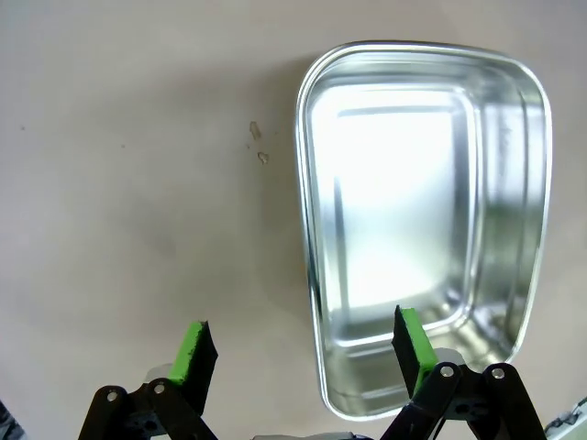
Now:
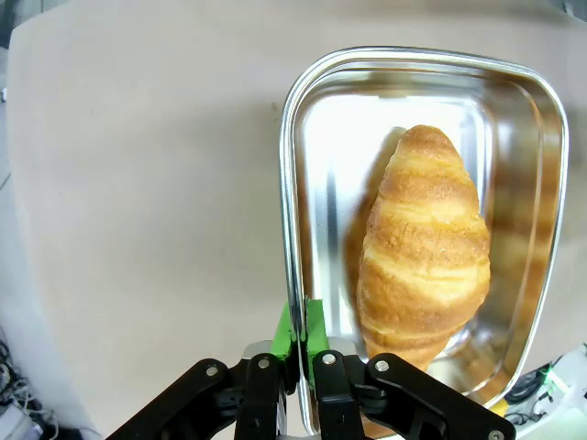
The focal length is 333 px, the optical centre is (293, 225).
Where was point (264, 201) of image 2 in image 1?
[257, 293]
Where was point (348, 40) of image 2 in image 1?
out of view
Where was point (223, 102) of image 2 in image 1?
[160, 130]
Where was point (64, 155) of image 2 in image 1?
out of view
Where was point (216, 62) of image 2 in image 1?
[140, 58]
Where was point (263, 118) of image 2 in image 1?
[238, 153]
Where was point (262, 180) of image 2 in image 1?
[249, 261]
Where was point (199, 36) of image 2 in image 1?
[108, 15]
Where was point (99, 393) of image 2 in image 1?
out of view
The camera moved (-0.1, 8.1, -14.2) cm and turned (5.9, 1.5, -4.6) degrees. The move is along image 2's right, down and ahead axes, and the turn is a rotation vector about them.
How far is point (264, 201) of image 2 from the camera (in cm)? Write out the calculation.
In image 1: (257, 293)
Lens distortion: small
Corrected for the turn = (257, 293) rotated by (-5.9, -1.5, 4.6) degrees = (240, 326)
Shift in y = 326 - 201 = 125 px
Pixels from centre = 326 - 225 = 101 px
Depth = (focal length · move down - pixels from centre · move ahead) / shift = (333 · 8.1 - 101 · (-14.2)) / 125 = (2697.3 - (-1434.2)) / 125 = 4131.5 / 125 = 33.1 cm
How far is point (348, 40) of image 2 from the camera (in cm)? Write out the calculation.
In image 1: out of view, so can't triangulate
Estimated depth ≈ 30.3 cm
